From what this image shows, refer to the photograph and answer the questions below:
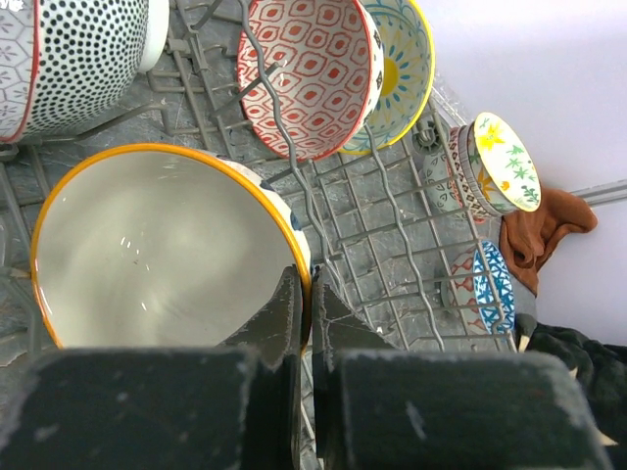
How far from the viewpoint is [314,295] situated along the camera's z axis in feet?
0.37

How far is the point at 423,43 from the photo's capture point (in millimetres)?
266

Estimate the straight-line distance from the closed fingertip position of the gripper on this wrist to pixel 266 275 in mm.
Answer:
23

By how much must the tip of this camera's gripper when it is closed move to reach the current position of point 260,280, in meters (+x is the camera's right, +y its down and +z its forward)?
(-0.021, 0.002, 0.017)

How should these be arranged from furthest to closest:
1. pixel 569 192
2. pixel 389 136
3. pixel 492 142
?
pixel 569 192
pixel 492 142
pixel 389 136

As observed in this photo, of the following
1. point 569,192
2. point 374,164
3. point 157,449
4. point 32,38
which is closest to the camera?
point 157,449

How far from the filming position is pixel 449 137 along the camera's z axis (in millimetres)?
435

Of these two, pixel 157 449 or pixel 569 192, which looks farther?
pixel 569 192

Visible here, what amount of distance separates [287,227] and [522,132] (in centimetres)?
62.3

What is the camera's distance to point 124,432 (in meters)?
0.03

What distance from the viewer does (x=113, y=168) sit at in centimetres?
13.7

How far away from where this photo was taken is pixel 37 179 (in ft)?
0.61

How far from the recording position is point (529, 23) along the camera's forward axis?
444 mm

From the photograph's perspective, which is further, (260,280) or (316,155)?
(316,155)

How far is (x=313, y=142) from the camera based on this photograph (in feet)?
0.92

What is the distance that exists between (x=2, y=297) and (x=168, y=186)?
0.313 ft

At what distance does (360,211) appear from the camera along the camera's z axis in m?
0.36

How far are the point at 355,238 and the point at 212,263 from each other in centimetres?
18.6

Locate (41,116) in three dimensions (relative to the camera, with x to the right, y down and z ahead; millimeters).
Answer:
(-91, -40, 127)

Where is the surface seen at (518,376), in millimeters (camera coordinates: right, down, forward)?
(18, 12, 33)

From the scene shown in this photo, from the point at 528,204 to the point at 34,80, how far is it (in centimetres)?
44.9

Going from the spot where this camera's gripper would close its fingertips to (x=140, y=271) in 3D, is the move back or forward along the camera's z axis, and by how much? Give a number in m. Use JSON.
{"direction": "forward", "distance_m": 0.020}

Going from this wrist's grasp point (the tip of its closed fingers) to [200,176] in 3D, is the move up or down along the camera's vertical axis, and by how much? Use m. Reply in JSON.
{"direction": "up", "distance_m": 0.040}

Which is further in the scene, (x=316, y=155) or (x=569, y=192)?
(x=569, y=192)

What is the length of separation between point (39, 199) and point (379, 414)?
8.27 inches

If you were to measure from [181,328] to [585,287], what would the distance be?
0.81m

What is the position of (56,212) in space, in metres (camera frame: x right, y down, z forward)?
(-0.096, -0.009, 0.141)
